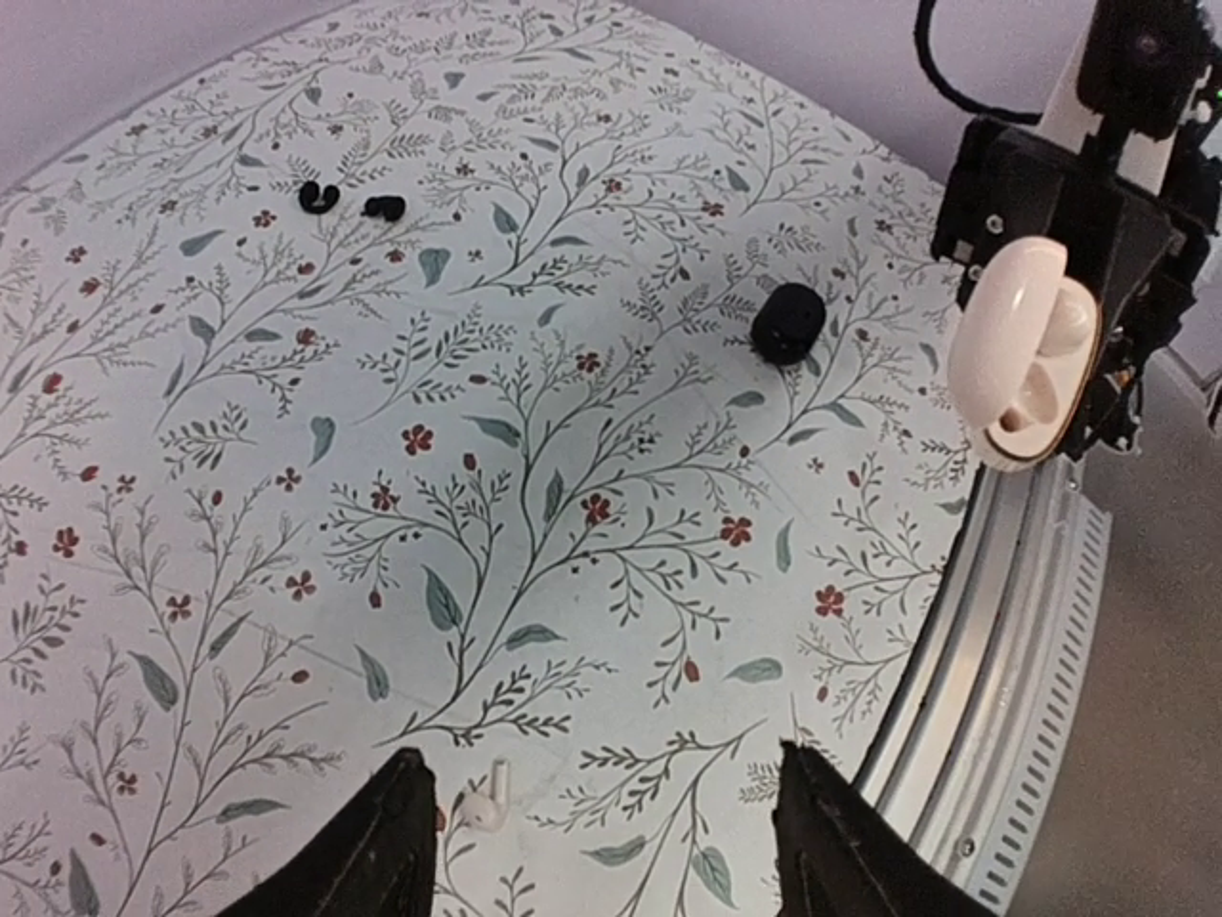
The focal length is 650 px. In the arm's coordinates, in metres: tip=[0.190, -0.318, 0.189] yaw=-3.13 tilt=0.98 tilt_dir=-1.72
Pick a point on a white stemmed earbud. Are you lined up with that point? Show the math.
White stemmed earbud: at (482, 810)
Spot straight below the gripper: (508, 781)
Gap right in the picture ≈ -0.011 m
Gap up in the picture ≈ -0.014 m
Picture right, in the arm's axes = (cos(yaw), sin(yaw)) = (cos(-3.13), sin(-3.13)) = (-1.000, -0.012)
Picture up, in the arm's axes = (-sin(yaw), cos(yaw)) = (0.012, -1.000)
Move = gap right × picture right + gap up × picture up = -0.011 × (-1.000, -0.012) + (-0.014) × (0.012, -1.000) = (0.011, 0.014) m
Target = tip + move = (0.190, -0.318) + (0.011, 0.014) = (0.201, -0.304) m
Length of the move = √(0.011² + 0.014²) = 0.018 m
Lined up (within 0.02 m)? 0.018 < 0.02, so yes
